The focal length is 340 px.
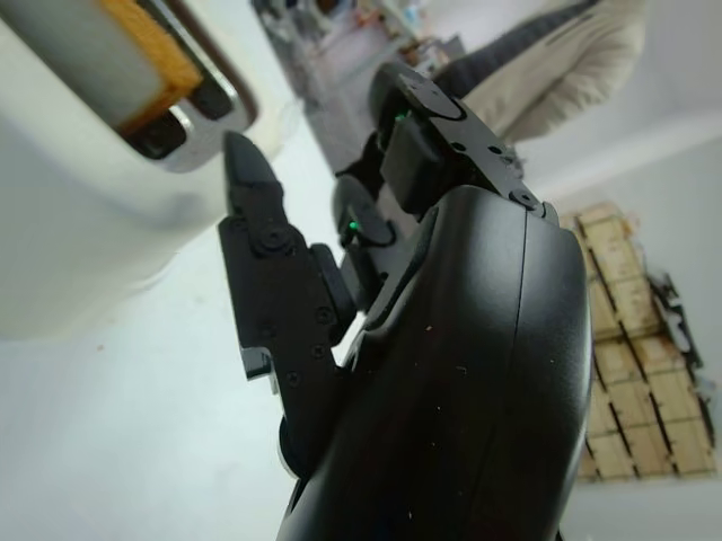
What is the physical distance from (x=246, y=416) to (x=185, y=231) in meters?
0.214

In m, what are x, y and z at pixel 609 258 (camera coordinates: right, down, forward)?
(2.536, -0.059, 3.277)

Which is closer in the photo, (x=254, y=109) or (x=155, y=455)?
(x=254, y=109)

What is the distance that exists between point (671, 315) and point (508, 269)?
425.2 centimetres

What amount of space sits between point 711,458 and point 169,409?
15.031 ft

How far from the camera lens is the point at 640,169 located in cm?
308.8

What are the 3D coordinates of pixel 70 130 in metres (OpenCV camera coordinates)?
(-0.082, -0.039, 0.098)

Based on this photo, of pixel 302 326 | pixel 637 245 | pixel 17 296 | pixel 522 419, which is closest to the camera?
pixel 522 419

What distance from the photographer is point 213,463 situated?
257 millimetres

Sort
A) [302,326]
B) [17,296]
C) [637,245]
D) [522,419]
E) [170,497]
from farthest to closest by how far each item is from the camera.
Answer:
[637,245], [170,497], [17,296], [302,326], [522,419]

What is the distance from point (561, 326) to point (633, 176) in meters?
4.103

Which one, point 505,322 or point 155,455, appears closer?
point 505,322

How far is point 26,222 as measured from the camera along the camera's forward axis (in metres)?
0.116

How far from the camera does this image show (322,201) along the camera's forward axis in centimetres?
49.9

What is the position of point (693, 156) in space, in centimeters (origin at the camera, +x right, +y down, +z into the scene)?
(301.3, -95.2, 287.6)

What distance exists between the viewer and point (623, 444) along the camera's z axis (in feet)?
10.812

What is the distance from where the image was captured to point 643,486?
3.133 metres

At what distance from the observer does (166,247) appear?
5.44 inches

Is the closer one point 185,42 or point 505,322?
point 505,322

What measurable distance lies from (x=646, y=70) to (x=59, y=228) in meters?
4.291

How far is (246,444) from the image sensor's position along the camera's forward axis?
28.1 centimetres

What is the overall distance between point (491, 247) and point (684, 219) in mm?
4173

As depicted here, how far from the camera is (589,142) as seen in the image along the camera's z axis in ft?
10.663
